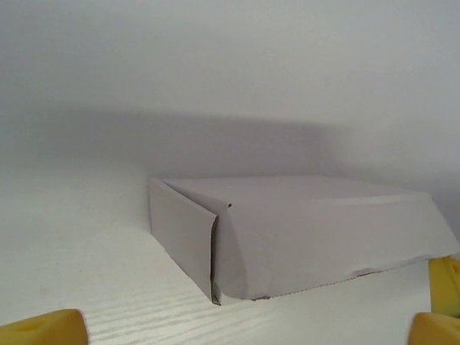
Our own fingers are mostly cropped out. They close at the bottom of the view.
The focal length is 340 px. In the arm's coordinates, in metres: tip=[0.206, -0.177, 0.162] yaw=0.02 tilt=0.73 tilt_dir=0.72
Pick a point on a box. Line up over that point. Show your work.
Box: pixel (293, 234)
Going straight down, the gripper lands at: (124, 255)
Error right in the image ~ 0.038 m
Error up in the image ~ 0.021 m
Image right, in the arm's axes = (cos(yaw), sin(yaw)) = (cos(0.02), sin(0.02)) = (1.000, 0.020)
Image up, in the arm's axes = (-sin(yaw), cos(yaw)) = (-0.020, 1.000)
Move = error right * image right + error up * image up = 0.038 * (1.000, 0.020) + 0.021 * (-0.020, 1.000) = (0.038, 0.022) m
Goal = tip + move = (0.206, -0.177) + (0.038, 0.022) = (0.244, -0.155) m
Length of the move = sqrt(0.038**2 + 0.022**2) = 0.044 m
Lined up before moving (within 0.02 m)? 0.044 >= 0.02, so no
